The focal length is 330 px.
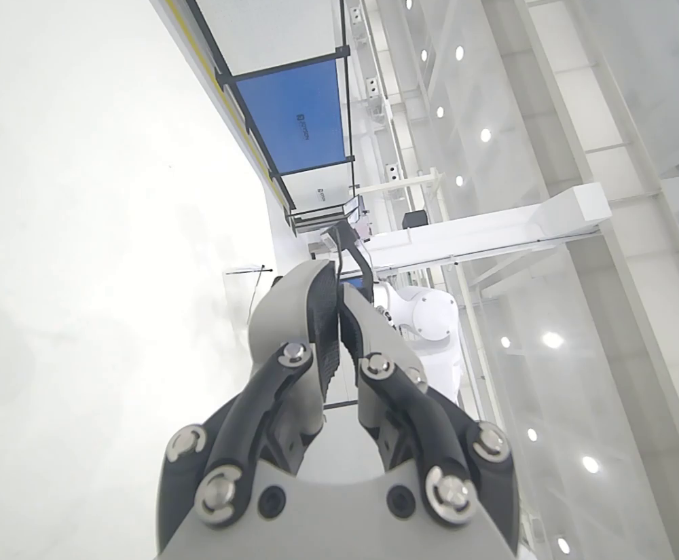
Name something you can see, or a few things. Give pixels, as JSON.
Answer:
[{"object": "tie", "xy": [349, 404]}]

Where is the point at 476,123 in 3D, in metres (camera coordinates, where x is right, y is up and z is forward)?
(2.319, 2.641, 5.150)

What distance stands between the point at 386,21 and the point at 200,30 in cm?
574.6

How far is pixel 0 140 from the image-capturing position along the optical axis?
17.4cm

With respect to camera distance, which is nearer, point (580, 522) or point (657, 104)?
point (657, 104)

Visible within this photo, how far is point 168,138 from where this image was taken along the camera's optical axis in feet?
1.188

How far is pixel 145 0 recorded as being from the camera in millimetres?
371

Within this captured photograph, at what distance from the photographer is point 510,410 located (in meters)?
5.000

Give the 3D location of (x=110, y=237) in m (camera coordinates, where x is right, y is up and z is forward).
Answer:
(-0.185, 0.034, 0.245)

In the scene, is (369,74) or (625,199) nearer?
(625,199)

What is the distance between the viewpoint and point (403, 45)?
621.7cm

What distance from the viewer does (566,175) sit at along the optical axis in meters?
4.452

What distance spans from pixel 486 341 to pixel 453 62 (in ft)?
16.742

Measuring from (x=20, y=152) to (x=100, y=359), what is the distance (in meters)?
0.139

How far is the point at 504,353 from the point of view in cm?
516.3

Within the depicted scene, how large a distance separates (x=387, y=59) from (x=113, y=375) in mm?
7624

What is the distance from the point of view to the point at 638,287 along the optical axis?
11.243ft

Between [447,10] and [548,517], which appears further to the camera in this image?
[447,10]
